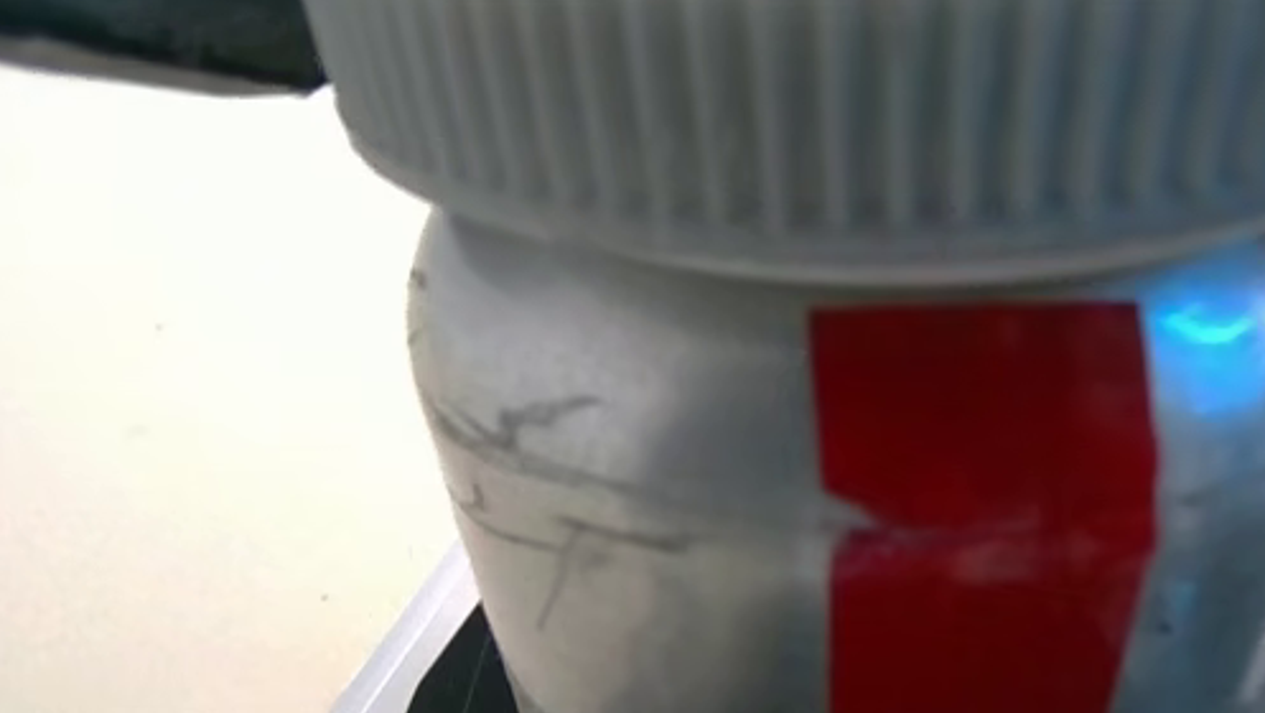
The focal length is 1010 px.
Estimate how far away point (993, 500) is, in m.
0.054
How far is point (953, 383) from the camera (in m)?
0.052
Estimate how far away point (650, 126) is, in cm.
4.8
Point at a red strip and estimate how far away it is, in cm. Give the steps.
Position in the image: (986, 431)
Opposite edges: (834, 589), (1142, 581)
Size in the image = √((1142 - 834)² + (589 - 581)²) = 308 px
Real size ≈ 1.7 cm
Depth = focal length · real size / size in the image = 1010 · 1.7 / 308 = 5.6 cm
